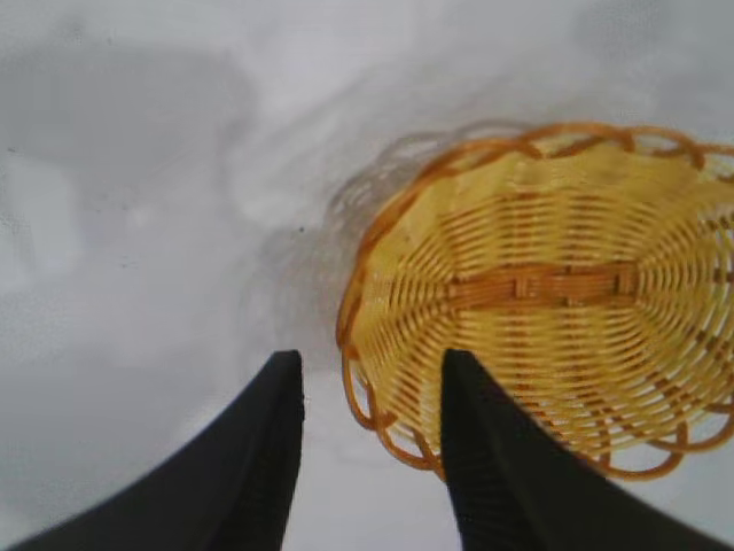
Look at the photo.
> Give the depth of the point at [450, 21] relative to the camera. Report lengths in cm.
The range from the camera to the point at [450, 21] is 21.8 centimeters.
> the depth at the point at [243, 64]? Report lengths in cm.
The z-distance from the camera to the point at [243, 64] is 20.6 centimeters.
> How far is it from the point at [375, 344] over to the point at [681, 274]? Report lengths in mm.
A string stretched from the point at [375, 344] to the point at [681, 274] would measure 113 millimeters.
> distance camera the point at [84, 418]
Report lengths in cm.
The range from the camera to the point at [84, 418] is 21.8 centimeters.
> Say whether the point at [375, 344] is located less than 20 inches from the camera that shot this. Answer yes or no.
yes
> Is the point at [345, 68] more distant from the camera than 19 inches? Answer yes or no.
no
